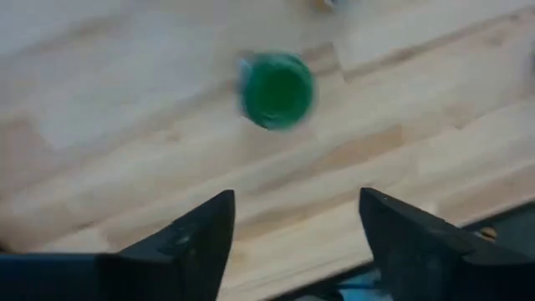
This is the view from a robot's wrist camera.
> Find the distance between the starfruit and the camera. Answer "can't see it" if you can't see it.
can't see it
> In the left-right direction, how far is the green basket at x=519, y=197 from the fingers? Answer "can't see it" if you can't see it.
can't see it
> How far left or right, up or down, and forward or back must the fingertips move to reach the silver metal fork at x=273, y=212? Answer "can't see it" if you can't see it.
can't see it
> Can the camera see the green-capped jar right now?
Yes.
